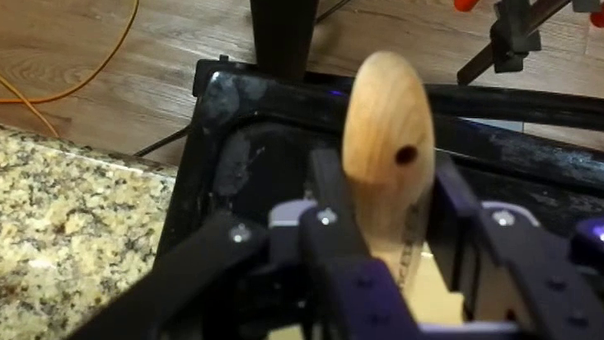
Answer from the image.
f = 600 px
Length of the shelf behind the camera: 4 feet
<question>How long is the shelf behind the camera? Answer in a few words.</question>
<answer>4 feet</answer>
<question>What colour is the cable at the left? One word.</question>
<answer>Orange</answer>
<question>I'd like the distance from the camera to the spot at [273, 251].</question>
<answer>The spot at [273, 251] sits about 125 mm away.</answer>
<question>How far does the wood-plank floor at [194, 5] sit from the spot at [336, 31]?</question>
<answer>roughly 313 mm</answer>
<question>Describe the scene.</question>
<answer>A black gripper holds a pale wooden object with a rounded end and a dark hole in it. Below are a glossy black surface and a speckled stone countertop. A wood-look floor with an orange cable is visible behind them.</answer>
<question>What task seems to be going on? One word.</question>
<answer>Grasping</answer>
